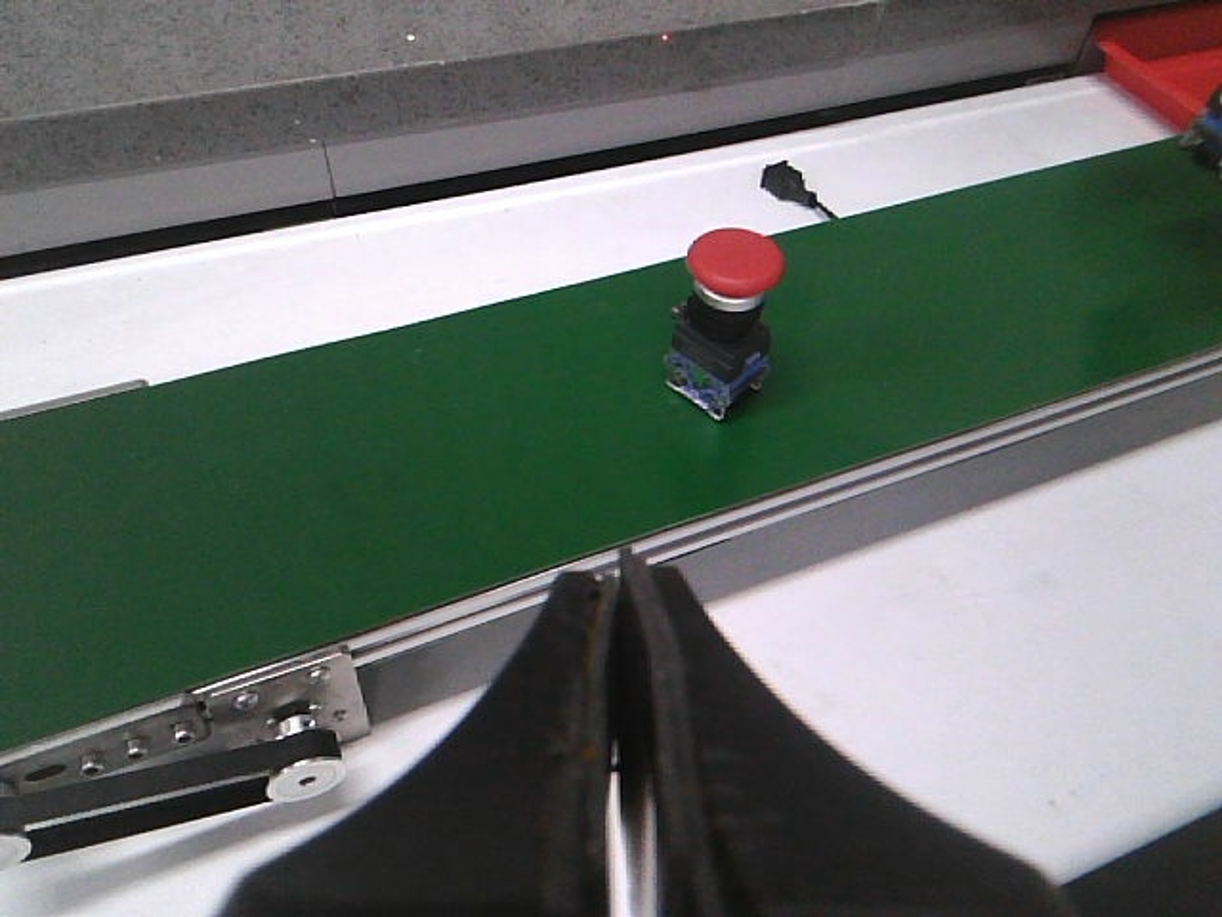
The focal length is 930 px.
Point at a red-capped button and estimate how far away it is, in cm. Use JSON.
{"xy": [732, 262], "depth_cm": 34.7}
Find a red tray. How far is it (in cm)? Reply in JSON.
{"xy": [1165, 52], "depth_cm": 76.6}
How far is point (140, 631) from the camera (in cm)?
32.7
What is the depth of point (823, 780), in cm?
7.1
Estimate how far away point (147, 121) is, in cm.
50.4
